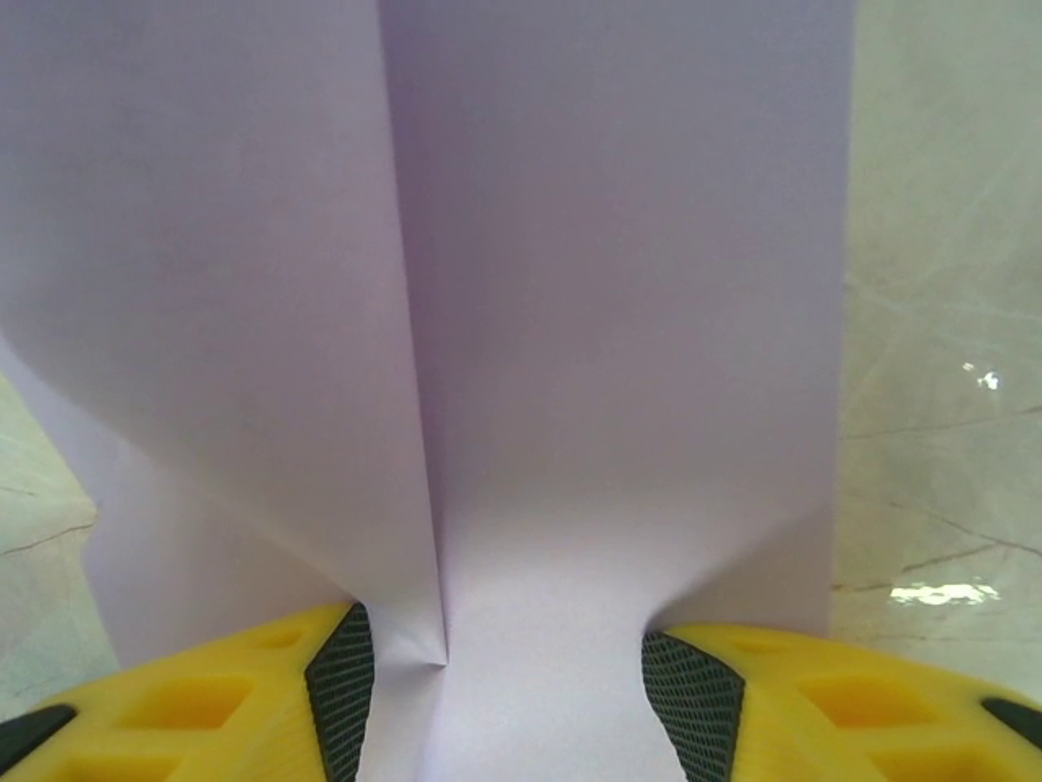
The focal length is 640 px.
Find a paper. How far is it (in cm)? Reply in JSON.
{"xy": [609, 180], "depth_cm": 5.2}
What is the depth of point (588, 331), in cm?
6.0
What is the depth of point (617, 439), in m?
0.07
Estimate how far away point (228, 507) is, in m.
0.08
